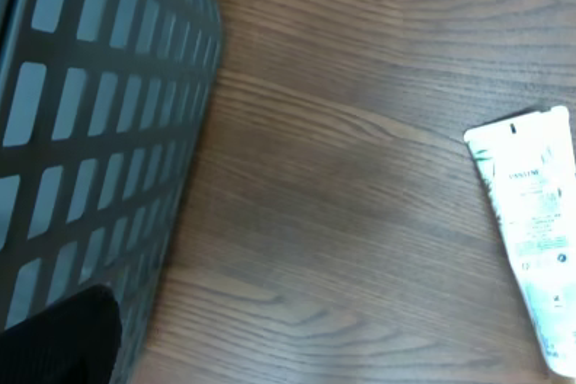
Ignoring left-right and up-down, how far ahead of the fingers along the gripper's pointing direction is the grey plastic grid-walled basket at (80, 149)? 9.0 centimeters
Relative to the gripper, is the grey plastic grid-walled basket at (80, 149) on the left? yes
